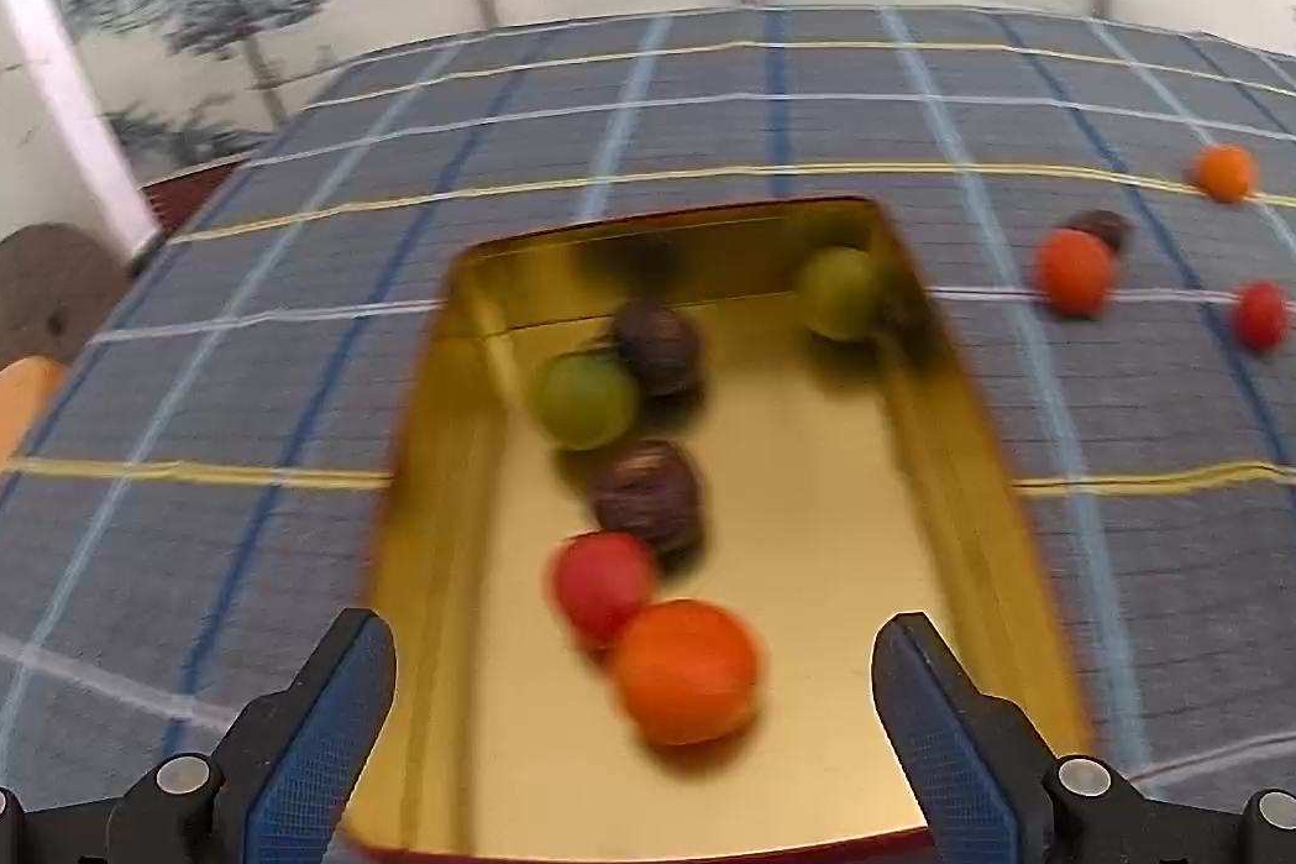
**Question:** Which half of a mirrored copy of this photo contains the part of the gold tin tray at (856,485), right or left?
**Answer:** Left.

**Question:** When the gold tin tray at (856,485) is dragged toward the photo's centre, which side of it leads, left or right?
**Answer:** Left.

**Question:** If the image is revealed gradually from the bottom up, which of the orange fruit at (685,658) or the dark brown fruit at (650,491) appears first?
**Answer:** The orange fruit.

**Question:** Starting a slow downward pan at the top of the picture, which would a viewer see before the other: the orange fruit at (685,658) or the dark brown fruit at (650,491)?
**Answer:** The dark brown fruit.

